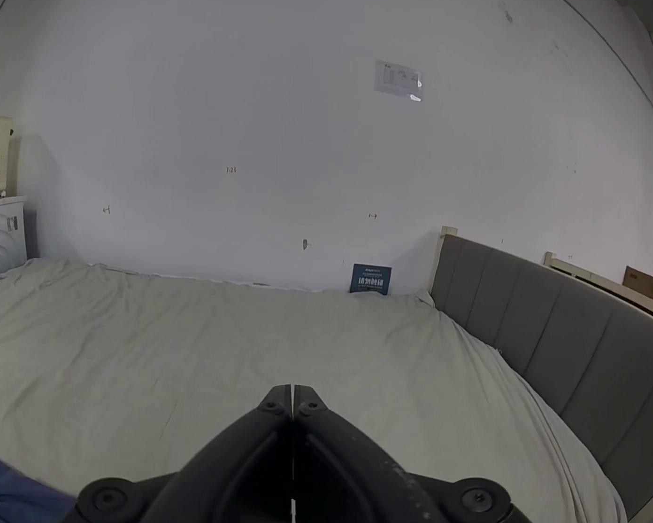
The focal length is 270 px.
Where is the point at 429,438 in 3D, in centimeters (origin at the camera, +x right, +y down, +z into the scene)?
(18.9, 30.5, 38.1)

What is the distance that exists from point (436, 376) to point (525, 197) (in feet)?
3.910

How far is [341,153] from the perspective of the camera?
1.043m

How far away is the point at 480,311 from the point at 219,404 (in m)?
0.767

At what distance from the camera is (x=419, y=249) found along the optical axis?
3.854ft

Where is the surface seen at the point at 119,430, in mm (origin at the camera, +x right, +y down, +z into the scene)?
(-318, 265, 273)

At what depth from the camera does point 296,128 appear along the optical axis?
998mm

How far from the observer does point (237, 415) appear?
38.6cm

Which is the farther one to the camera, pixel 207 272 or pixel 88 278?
pixel 207 272

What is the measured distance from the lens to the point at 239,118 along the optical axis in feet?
3.141

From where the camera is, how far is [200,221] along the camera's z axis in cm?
103.6

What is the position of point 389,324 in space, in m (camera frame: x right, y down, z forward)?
(0.202, 0.199, 0.818)

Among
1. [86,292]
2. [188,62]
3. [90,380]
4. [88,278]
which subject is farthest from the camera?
[188,62]

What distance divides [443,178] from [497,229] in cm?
40.7

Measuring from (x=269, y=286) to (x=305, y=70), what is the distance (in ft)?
3.074

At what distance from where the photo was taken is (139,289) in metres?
0.783

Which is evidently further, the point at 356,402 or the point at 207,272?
the point at 207,272

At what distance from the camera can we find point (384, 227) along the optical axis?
3.721 feet

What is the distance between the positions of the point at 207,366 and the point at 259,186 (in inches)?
29.87

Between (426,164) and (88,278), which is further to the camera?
(426,164)

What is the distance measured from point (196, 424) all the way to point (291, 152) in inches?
38.61

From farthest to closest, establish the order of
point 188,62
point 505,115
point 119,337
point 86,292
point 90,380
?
1. point 505,115
2. point 188,62
3. point 86,292
4. point 119,337
5. point 90,380

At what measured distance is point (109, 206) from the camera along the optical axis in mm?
958
